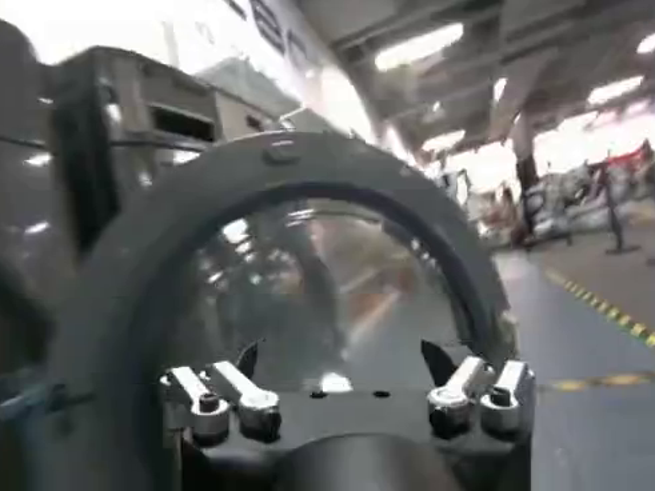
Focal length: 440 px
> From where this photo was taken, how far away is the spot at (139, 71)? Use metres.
0.630 m
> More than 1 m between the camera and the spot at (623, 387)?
yes
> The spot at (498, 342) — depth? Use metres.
0.424 m
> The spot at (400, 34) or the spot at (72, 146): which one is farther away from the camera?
the spot at (400, 34)
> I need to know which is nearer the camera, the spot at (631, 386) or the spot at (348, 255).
the spot at (348, 255)
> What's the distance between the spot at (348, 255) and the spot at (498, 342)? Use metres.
0.167 m
